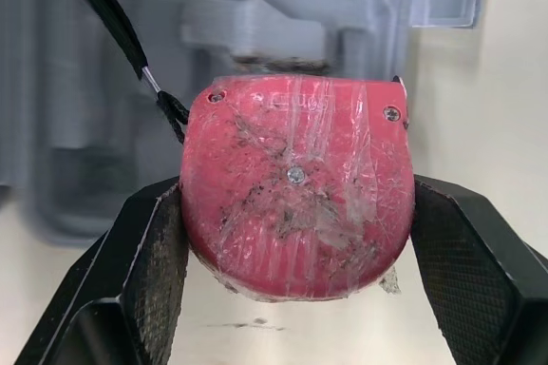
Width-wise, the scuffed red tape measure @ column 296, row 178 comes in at 54 millimetres.
